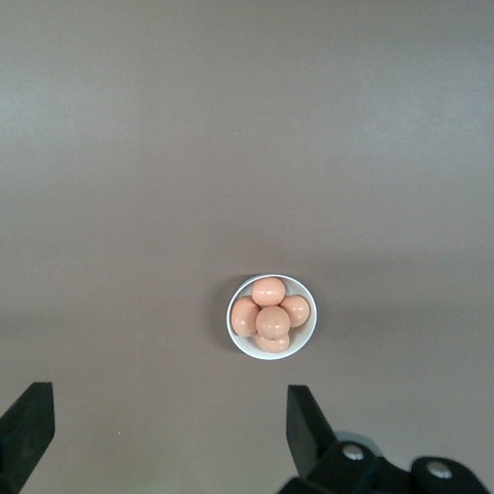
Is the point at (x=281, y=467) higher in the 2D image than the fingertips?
no
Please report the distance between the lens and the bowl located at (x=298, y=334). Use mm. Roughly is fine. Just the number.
540
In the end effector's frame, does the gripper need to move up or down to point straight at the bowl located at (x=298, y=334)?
down
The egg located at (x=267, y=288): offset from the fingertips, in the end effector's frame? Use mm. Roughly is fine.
right: 101, down: 33 and forward: 350
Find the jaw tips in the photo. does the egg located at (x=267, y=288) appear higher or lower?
higher
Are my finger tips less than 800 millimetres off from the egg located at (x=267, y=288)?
yes
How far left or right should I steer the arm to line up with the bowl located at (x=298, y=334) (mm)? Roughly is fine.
right: 148
